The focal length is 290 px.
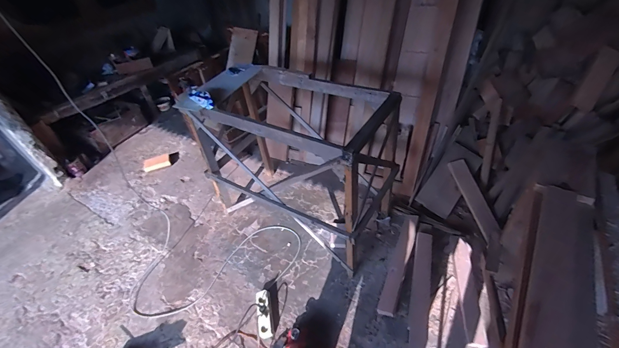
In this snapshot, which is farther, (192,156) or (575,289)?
(192,156)

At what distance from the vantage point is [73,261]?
1704 mm

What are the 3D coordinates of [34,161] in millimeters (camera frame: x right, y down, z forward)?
(-1874, -83, 1986)

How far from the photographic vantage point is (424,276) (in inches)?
55.03

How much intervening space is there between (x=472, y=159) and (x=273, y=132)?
1.241 m

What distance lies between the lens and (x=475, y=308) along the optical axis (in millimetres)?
1266

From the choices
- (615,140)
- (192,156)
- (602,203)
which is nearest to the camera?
(602,203)

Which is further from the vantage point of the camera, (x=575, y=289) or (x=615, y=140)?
(x=615, y=140)

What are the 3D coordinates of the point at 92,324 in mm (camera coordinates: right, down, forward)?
(-1058, 735, 1424)

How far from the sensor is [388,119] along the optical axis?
3.796ft

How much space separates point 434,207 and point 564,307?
1.074m

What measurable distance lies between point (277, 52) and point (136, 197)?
1.417 metres

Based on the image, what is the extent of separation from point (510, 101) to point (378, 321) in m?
1.509

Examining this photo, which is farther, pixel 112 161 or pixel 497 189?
pixel 112 161

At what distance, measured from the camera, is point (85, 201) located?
2.060m

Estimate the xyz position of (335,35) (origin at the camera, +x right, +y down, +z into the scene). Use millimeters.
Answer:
(163, -874, 1841)

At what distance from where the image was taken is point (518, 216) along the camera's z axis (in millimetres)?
1085

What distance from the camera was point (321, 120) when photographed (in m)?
2.019

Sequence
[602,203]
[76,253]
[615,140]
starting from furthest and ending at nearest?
[76,253]
[615,140]
[602,203]

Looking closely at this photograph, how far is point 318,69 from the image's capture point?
75.19 inches

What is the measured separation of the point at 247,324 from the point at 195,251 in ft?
1.839

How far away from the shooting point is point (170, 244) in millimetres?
1697

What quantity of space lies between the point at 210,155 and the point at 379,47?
117.3 centimetres
